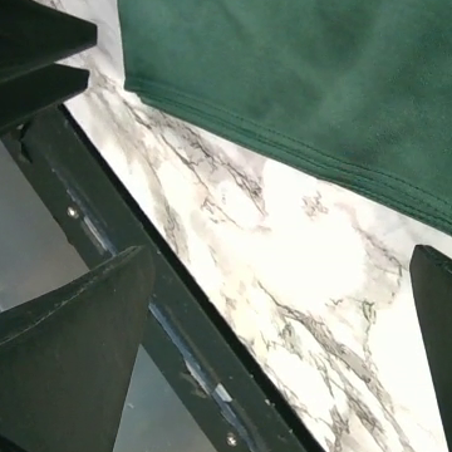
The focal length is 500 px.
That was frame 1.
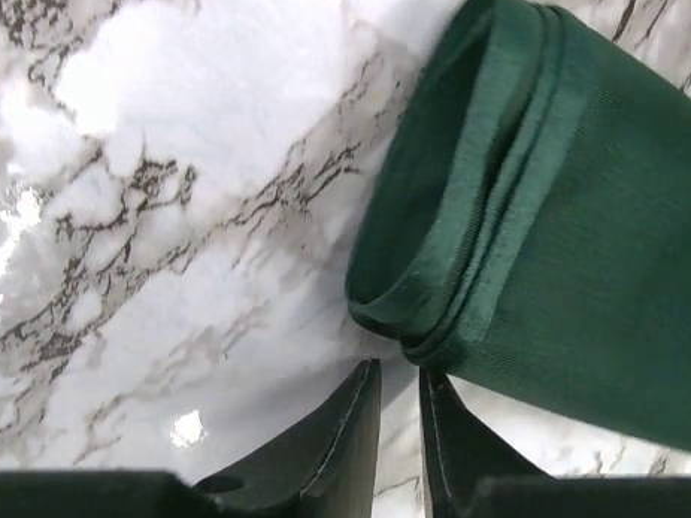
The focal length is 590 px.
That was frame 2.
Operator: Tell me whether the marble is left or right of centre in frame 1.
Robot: Right
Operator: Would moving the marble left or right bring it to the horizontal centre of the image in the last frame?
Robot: Right
